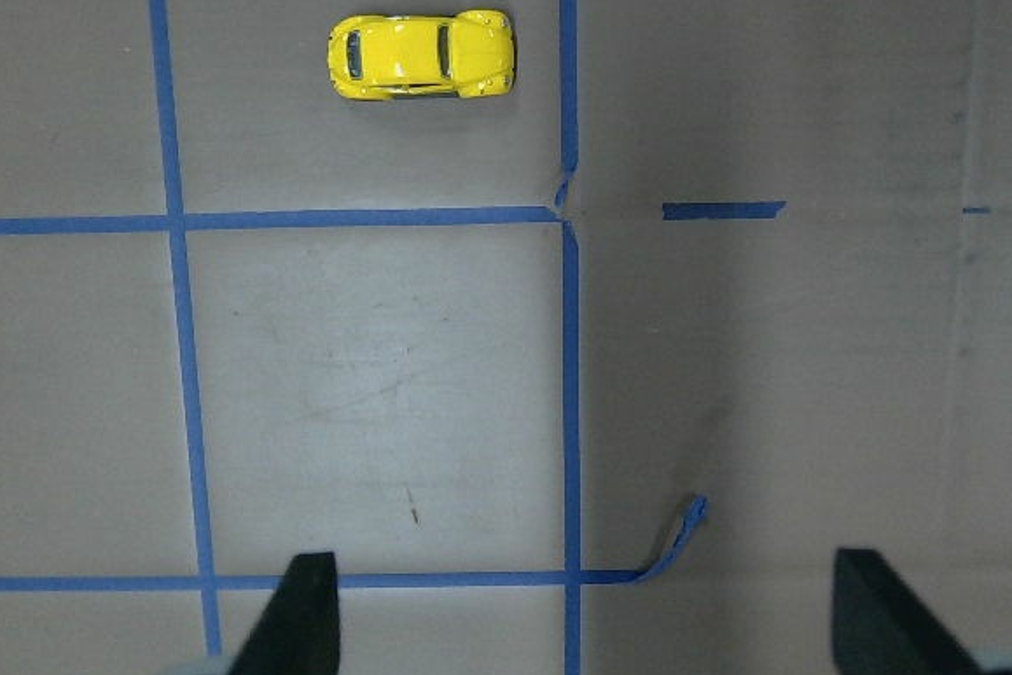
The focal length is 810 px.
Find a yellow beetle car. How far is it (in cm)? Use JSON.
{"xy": [385, 58], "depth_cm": 44.3}
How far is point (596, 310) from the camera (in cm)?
50.4
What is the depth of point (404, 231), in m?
0.497
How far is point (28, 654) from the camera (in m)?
0.544
